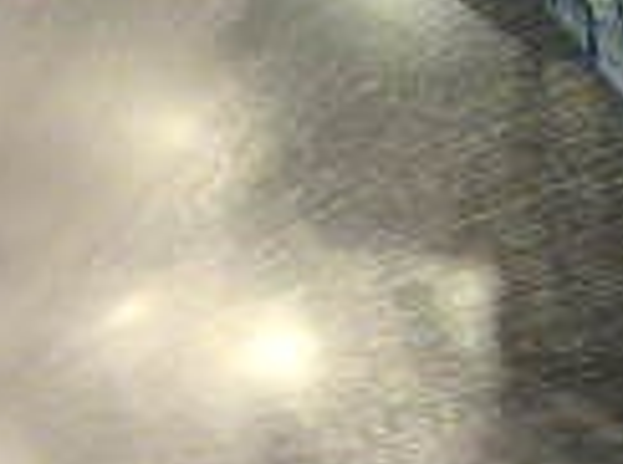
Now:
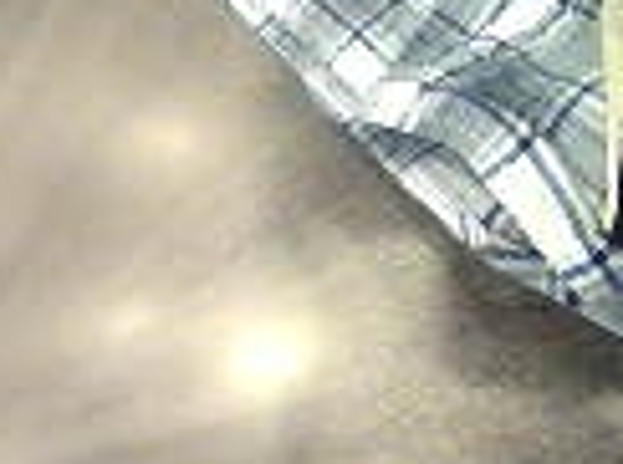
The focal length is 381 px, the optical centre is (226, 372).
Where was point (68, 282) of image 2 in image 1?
[3, 288]
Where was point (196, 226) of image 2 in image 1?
[123, 222]
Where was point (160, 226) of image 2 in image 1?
[85, 223]
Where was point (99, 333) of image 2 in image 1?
[34, 350]
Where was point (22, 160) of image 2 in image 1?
out of view
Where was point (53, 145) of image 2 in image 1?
out of view
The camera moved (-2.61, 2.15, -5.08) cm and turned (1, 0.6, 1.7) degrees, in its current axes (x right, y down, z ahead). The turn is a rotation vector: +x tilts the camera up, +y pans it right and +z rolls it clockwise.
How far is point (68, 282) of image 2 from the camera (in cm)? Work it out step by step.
In image 1: (3, 288)
Lens distortion: too large to triangulate
Depth by eye ≈ 26.3 cm
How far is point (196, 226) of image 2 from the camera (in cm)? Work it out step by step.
In image 1: (123, 222)
Lens distortion: too large to triangulate
Depth by eye ≈ 18.5 cm
